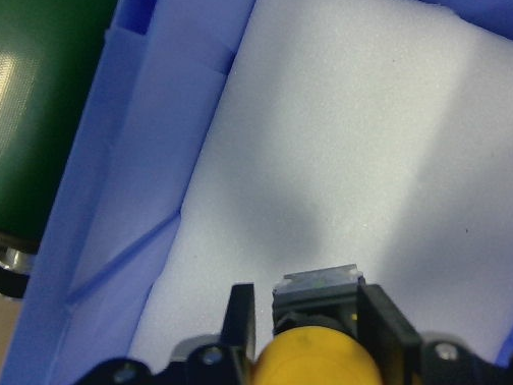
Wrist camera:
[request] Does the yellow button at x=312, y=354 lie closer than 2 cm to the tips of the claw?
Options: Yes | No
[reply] No
